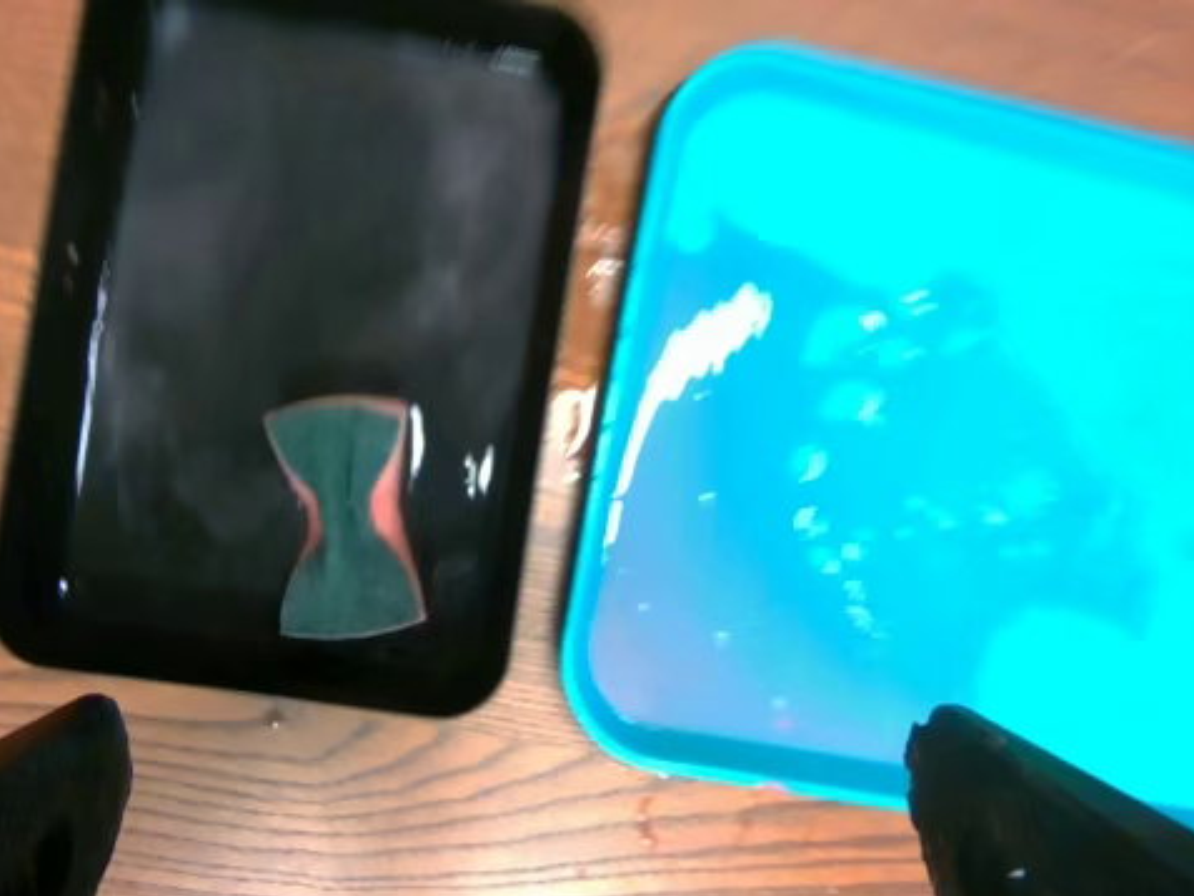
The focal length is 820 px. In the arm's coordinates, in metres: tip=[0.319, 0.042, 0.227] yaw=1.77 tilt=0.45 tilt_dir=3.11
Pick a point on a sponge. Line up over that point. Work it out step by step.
Sponge: pixel (354, 596)
Where the gripper would land: (455, 524)
Error right in the image ~ -0.038 m
Error up in the image ~ -0.024 m
Image right, in the arm's axes = (cos(yaw), sin(yaw)) = (cos(1.77), sin(1.77)) = (-0.198, 0.980)
Image up, in the arm's axes = (-sin(yaw), cos(yaw)) = (-0.980, -0.198)
Move = error right * image right + error up * image up = -0.038 * (-0.198, 0.980) + (-0.024) * (-0.980, -0.198) = (0.031, -0.032) m
Target = tip + move = (0.319, 0.042) + (0.031, -0.032) = (0.350, 0.010) m
Distance to move = sqrt(0.031**2 + (-0.032)**2) = 0.045 m
Lined up before the move (within 0.02 m)? 0.045 >= 0.02, so no
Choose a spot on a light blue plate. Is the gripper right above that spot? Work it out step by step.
Light blue plate: pixel (954, 484)
Where the gripper would land: (455, 524)
Error right in the image ~ 0.220 m
Error up in the image ~ 0.017 m
Image right, in the arm's axes = (cos(yaw), sin(yaw)) = (cos(1.77), sin(1.77)) = (-0.198, 0.980)
Image up, in the arm's axes = (-sin(yaw), cos(yaw)) = (-0.980, -0.198)
Move = error right * image right + error up * image up = 0.220 * (-0.198, 0.980) + 0.017 * (-0.980, -0.198) = (-0.060, 0.212) m
Target = tip + move = (0.319, 0.042) + (-0.060, 0.212) = (0.259, 0.254) m
Distance to move = sqrt((-0.060)**2 + 0.212**2) = 0.220 m
Lined up (within 0.02 m)? 0.220 >= 0.02, so no
